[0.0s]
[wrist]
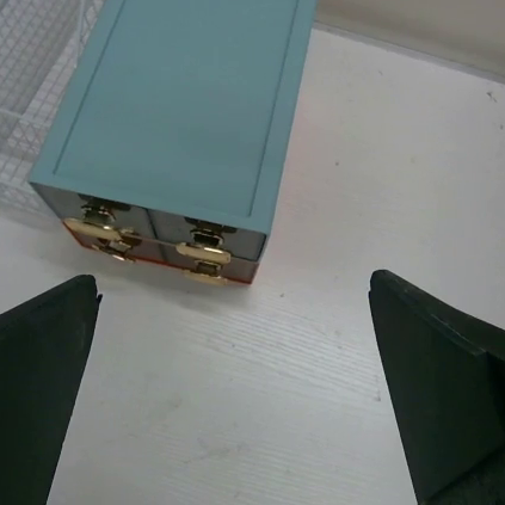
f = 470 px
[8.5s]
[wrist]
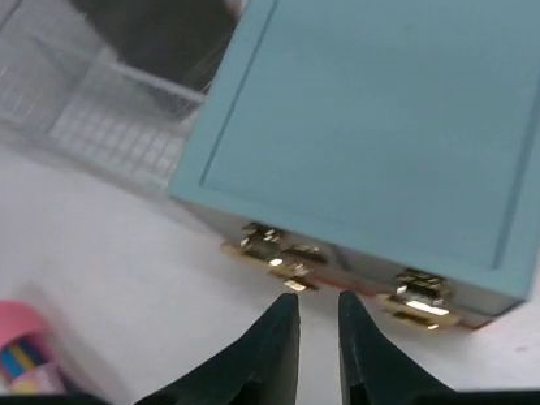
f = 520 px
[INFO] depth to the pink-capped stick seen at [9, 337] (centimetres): 34
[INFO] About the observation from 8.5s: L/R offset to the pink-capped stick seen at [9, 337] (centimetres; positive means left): +21
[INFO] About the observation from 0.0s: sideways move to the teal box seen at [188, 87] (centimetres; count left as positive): +4
